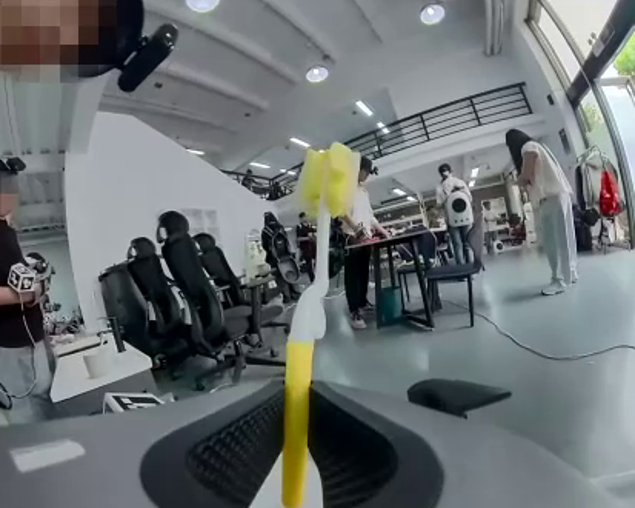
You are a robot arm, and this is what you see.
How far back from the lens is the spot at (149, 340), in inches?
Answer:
63.1 in
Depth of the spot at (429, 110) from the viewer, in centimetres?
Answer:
467.7 cm
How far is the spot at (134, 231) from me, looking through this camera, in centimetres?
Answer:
248.6 cm
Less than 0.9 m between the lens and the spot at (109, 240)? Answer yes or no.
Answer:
no
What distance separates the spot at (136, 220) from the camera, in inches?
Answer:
99.7 in
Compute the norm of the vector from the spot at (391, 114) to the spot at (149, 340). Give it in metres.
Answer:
7.605 m
